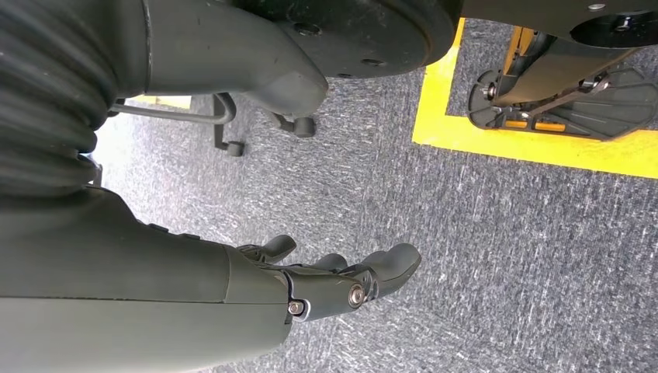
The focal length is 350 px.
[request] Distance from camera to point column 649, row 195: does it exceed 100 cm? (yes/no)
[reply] No
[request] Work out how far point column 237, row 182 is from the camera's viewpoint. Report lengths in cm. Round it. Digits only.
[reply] 100
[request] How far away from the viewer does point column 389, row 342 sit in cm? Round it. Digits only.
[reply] 68
